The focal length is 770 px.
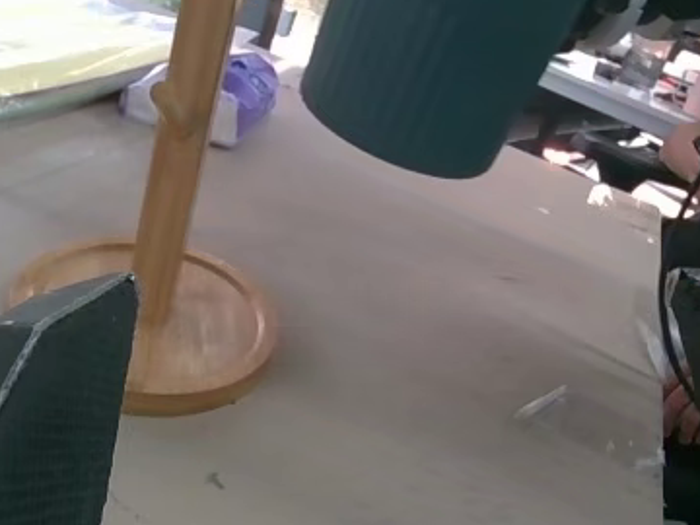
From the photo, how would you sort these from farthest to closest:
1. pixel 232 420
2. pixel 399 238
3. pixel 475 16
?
pixel 399 238 → pixel 232 420 → pixel 475 16

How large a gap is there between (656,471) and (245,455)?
206mm

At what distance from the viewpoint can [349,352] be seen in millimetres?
392

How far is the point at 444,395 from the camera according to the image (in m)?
0.384

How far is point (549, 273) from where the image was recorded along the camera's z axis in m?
0.546

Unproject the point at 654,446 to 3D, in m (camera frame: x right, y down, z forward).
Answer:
(0.156, 0.095, 0.398)

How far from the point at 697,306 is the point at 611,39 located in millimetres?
263

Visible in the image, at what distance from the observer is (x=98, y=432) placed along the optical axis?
8.4cm

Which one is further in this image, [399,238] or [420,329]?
[399,238]

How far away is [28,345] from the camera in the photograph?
68 mm

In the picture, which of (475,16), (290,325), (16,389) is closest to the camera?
(16,389)

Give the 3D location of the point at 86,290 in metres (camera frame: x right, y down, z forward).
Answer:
(-0.029, 0.003, 0.085)

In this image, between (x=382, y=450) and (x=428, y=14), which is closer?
(x=428, y=14)

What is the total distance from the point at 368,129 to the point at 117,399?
8.68 inches

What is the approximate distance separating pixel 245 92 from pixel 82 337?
51.8 cm

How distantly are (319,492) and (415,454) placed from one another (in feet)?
0.182

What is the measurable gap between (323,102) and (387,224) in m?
0.235

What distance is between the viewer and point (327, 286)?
1.449 ft

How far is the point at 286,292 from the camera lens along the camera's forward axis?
423mm

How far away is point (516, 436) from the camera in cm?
37.1

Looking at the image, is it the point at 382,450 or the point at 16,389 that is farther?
the point at 382,450

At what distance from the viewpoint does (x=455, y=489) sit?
0.328 meters

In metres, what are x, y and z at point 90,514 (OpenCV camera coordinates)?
(-0.028, 0.027, 0.082)
